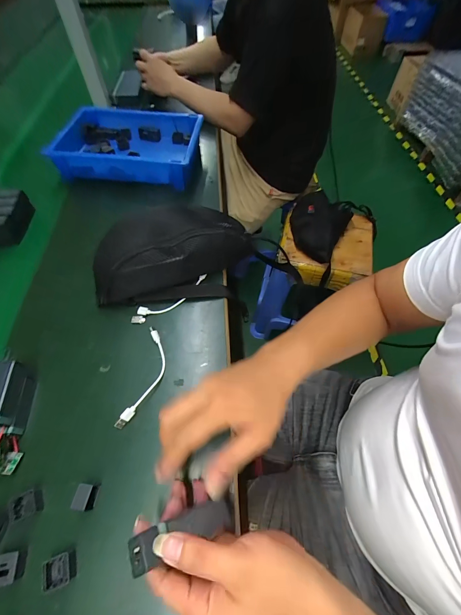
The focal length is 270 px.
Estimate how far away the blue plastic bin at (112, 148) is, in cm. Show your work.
Endpoints: (45, 147), (198, 161)
Real size ≈ 35.3 cm
Size in the image = sqrt((198 - 45)^2 + (161 - 147)^2) = 154 px
Depth = focal length * real size / size in the image = 270 * 35.3 / 154 = 61.9 cm
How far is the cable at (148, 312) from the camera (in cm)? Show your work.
Endpoints: (136, 312), (205, 278)
Real size ≈ 13.0 cm
Size in the image = sqrt((205 - 136)^2 + (312 - 278)^2) = 77 px
Depth = focal length * real size / size in the image = 270 * 13.0 / 77 = 45.6 cm
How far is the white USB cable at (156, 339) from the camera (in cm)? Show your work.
Endpoints: (156, 330), (120, 429)
Real size ≈ 14.9 cm
Size in the image = sqrt((156 - 120)^2 + (429 - 330)^2) = 105 px
Depth = focal length * real size / size in the image = 270 * 14.9 / 105 = 38.3 cm
